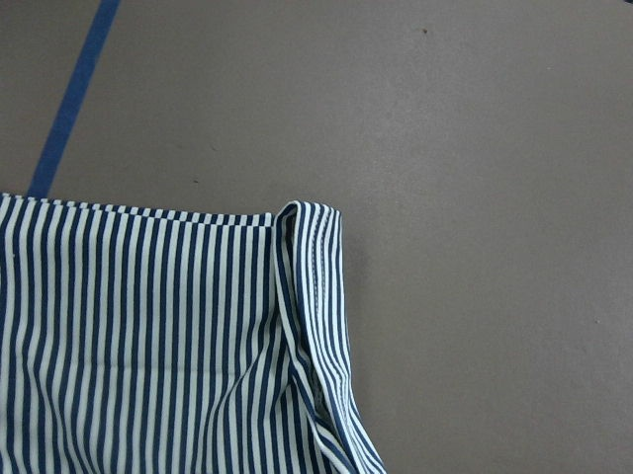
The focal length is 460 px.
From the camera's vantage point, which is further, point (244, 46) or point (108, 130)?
point (244, 46)

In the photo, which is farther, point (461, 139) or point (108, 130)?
point (461, 139)

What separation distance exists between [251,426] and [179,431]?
0.034 meters

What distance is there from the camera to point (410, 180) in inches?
10.77

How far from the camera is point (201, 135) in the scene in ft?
0.838

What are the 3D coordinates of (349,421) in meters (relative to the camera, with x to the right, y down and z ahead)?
(0.016, 0.091, 0.225)

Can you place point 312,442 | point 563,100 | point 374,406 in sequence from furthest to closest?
point 563,100, point 374,406, point 312,442

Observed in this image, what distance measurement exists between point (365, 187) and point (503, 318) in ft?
0.364

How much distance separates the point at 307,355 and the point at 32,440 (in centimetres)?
12.9

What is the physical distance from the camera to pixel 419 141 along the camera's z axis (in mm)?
280

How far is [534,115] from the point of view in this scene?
0.984ft

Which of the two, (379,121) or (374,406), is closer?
(374,406)

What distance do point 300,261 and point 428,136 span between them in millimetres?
120

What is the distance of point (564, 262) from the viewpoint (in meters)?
0.281

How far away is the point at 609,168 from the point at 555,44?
0.306 feet

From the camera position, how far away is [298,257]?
8.91 inches

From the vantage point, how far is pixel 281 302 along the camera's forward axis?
0.226 m

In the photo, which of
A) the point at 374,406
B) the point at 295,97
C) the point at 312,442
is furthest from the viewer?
the point at 295,97

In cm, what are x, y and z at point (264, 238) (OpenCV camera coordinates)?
(-2.8, 0.2, 23.7)

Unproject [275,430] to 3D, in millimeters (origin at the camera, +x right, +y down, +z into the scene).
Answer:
(-21, 95, 222)

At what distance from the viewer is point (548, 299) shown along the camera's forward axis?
27.4cm

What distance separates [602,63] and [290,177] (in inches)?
9.48

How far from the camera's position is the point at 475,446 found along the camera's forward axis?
0.247 meters
